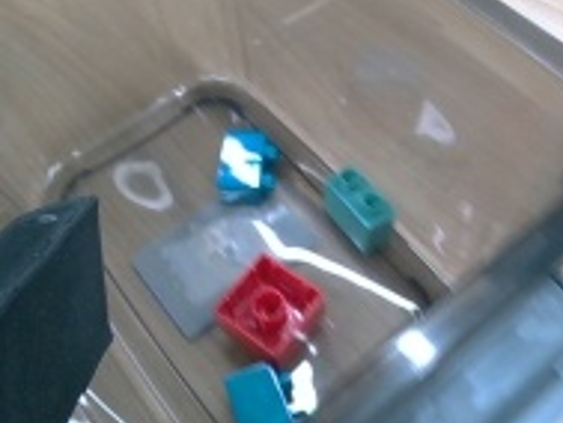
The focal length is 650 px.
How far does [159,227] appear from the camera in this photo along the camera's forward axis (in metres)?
0.304

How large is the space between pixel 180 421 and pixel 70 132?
15.7 cm

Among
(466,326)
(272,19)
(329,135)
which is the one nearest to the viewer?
(466,326)

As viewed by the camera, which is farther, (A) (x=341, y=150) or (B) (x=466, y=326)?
(A) (x=341, y=150)

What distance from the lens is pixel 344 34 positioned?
0.246 metres

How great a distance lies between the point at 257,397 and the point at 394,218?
99mm

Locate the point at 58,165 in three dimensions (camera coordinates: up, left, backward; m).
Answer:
(0.024, 0.113, -0.330)

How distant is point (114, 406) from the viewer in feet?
0.865

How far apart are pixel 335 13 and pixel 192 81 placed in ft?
0.409

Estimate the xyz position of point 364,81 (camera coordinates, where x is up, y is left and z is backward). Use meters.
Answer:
(0.051, -0.033, -0.255)

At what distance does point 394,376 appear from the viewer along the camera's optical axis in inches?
5.09

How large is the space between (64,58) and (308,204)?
0.132 meters

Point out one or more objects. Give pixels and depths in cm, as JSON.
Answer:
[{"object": "teal brick", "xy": [358, 207], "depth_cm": 27.7}, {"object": "blue brick", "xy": [245, 162], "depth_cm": 29.7}, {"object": "red studded brick", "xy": [266, 308], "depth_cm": 26.4}]

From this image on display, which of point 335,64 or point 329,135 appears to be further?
point 329,135

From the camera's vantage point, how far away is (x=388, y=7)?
8.45 inches

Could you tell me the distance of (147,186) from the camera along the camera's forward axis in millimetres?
318

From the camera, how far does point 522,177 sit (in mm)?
203

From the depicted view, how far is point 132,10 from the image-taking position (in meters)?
0.305
